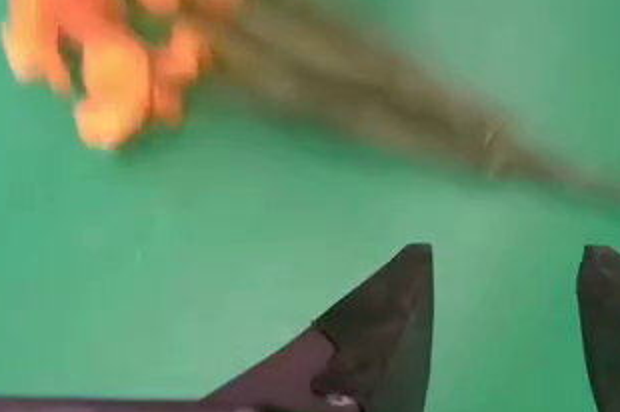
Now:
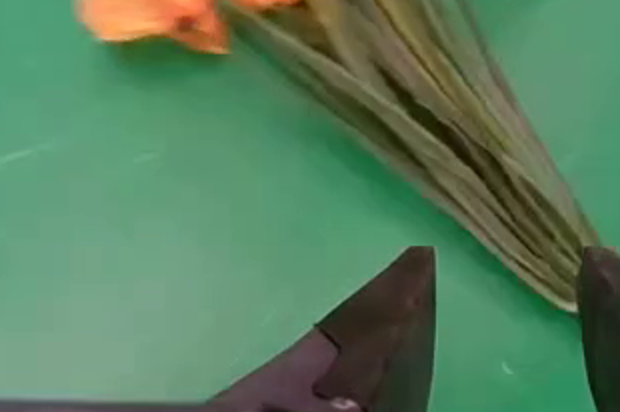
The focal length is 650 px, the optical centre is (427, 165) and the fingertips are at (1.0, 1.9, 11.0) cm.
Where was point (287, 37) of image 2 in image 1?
[225, 92]
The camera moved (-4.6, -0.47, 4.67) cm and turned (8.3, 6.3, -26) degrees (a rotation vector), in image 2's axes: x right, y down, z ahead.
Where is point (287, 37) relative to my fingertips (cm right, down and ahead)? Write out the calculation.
Same point in image 1: (225, 92)
Lens distortion: small
With the camera's turn undone = (225, 92) rotated by (-8.3, -6.3, 26) degrees = (183, 83)
Shift in x = 183 − 287 = -104 px
Pixels from centre = 183 − 427 = -244 px
Depth = (focal length × move right − pixels from centre × move ahead) / shift = (650 × (-4.6) − (-244) × 4.67) / (-104) = (-2990 − (-1139.48)) / (-104) = -1850.52 / (-104) = 17.8 cm
Right of the camera = (x − centre x) × depth / focal length = (287 − 427) × 17.8 / 650 = -3.8 cm
Down from the camera = (y − centre y) × depth / focal length = (37 − 165) × 17.8 / 650 = -3.5 cm
From the fingertips = (right, down, depth) − fingertips = (-3.8, -3.5, 17.8) − (1.0, 1.9, 11.0) = (-4.8, -5.4, 6.8) cm
Between the fingers? no
